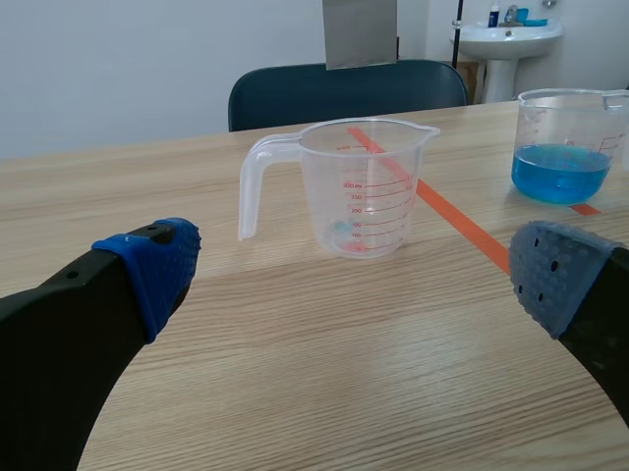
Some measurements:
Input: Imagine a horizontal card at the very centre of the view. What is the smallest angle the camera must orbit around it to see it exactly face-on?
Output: Approx. 60°
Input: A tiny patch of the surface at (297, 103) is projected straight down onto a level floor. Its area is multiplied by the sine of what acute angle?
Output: Approx. 31°
